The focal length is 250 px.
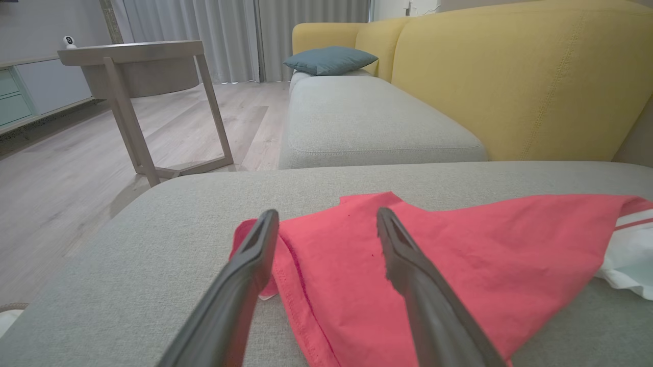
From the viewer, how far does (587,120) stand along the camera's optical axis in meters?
0.55

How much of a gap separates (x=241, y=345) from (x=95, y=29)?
3795 mm

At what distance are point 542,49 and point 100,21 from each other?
3.75 metres

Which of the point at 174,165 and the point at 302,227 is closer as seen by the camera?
the point at 302,227

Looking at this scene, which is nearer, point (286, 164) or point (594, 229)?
point (594, 229)

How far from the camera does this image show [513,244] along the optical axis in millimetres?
226

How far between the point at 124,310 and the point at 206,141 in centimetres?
155.5

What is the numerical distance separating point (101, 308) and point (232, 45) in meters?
3.82

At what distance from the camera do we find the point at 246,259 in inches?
3.03

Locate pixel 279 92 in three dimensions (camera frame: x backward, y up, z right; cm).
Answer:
(-293.6, 121.3, -55.9)

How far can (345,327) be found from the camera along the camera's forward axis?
0.556 feet

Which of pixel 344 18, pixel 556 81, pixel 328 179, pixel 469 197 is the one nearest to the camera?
pixel 469 197

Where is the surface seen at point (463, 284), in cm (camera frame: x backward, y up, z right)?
(-19.8, -7.3, 11.1)

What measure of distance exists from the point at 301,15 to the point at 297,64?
6.779 ft

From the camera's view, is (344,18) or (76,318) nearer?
(76,318)

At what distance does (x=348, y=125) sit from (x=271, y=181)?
14.01 inches

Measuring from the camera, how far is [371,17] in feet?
10.11

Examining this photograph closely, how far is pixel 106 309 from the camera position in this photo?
0.22 metres

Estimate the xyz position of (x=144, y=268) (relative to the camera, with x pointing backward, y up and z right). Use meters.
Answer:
(-0.264, -0.081, -0.197)

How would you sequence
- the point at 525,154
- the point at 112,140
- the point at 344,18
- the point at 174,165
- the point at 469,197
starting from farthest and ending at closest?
the point at 344,18
the point at 112,140
the point at 174,165
the point at 525,154
the point at 469,197

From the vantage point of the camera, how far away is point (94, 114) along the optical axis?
215.5cm

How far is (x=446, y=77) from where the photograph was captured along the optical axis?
92.2cm

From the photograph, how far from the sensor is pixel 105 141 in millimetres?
1602
